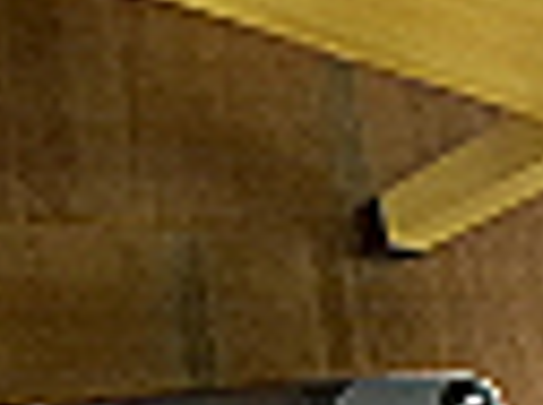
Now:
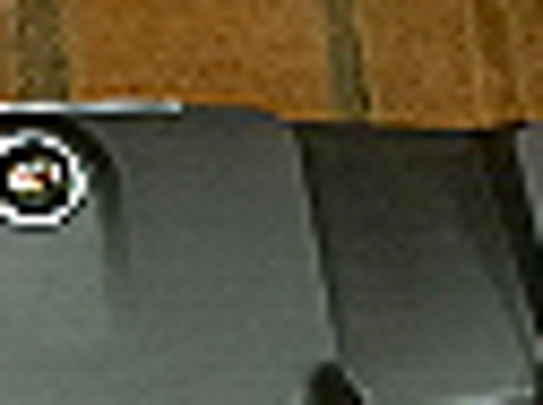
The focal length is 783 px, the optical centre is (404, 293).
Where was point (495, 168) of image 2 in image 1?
out of view
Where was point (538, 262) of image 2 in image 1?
out of view
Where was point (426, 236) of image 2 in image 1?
out of view
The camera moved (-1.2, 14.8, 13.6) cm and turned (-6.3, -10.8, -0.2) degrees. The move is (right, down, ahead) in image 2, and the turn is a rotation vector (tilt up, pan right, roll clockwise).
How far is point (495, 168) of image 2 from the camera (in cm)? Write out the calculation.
Match in image 1: out of view, so can't triangulate
Estimated depth ≈ 65.5 cm
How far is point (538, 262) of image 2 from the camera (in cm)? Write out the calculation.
Match in image 1: out of view, so can't triangulate
Estimated depth ≈ 62.4 cm
